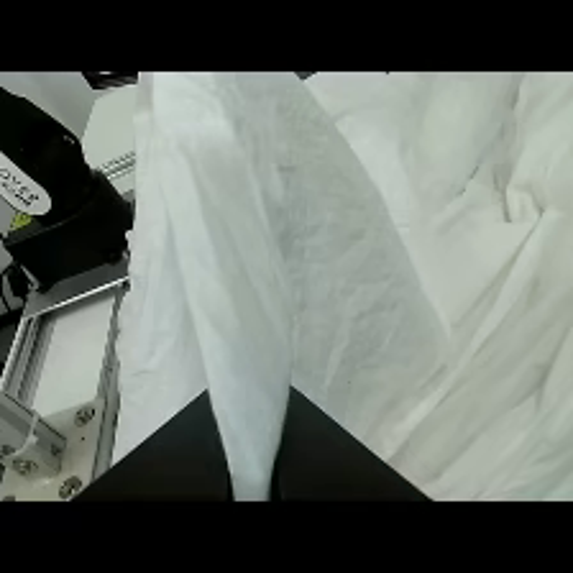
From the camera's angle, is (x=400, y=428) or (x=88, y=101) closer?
(x=400, y=428)

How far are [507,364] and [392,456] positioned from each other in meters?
0.094

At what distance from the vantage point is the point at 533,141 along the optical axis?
0.452 metres

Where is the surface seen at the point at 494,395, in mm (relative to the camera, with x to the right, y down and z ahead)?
(153, 48, 365)

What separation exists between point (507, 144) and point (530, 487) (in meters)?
0.286

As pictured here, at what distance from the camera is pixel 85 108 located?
1.227m

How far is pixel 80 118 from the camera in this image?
124.6 cm

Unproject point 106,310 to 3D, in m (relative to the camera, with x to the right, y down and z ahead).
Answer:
(-0.160, -0.008, 0.663)

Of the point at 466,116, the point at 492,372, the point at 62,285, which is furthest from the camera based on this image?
the point at 62,285

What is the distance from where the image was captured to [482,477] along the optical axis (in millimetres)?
343

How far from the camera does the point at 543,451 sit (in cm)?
32.9

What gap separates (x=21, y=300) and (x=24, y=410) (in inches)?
10.89

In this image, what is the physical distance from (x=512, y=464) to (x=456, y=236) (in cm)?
18.5

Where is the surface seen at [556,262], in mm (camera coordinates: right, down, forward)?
(209, -38, 399)

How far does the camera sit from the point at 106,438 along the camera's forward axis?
0.527 m

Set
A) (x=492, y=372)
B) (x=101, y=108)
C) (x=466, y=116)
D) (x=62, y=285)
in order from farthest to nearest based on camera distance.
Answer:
(x=101, y=108) → (x=62, y=285) → (x=466, y=116) → (x=492, y=372)

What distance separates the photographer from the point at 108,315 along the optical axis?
654 mm

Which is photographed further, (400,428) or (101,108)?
(101,108)

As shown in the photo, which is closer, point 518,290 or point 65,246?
point 518,290

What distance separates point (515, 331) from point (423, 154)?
192mm

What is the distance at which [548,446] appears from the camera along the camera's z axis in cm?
32.7

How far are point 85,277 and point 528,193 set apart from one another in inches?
19.36

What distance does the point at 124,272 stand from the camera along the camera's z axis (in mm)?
683
